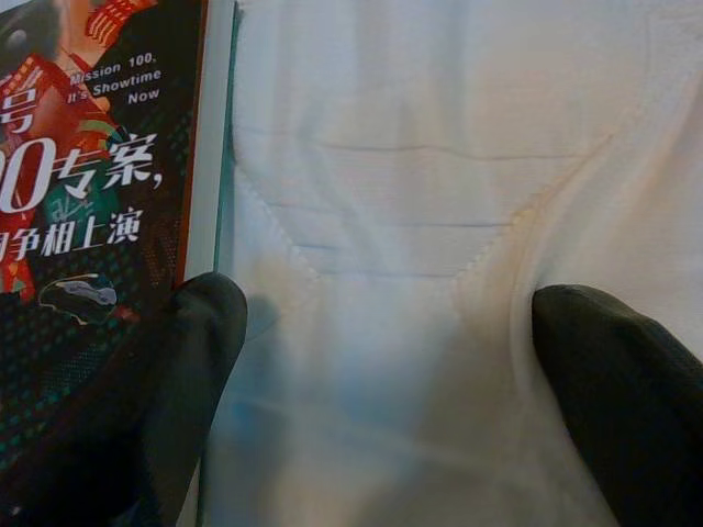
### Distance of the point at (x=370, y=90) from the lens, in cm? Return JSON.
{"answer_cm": 12.8}

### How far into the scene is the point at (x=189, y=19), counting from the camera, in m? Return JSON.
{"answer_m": 0.137}

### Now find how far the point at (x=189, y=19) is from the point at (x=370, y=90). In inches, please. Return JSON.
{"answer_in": 2.4}

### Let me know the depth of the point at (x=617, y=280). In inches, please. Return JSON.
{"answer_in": 3.9}

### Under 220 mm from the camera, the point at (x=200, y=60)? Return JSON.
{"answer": true}

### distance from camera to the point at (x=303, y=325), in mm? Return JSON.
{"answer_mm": 111}

